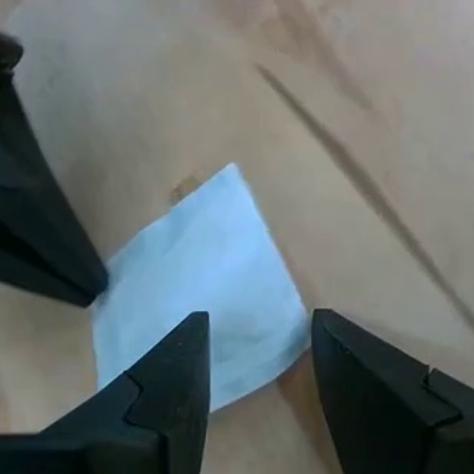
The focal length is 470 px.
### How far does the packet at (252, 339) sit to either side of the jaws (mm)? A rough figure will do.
It comes to 5 mm left.

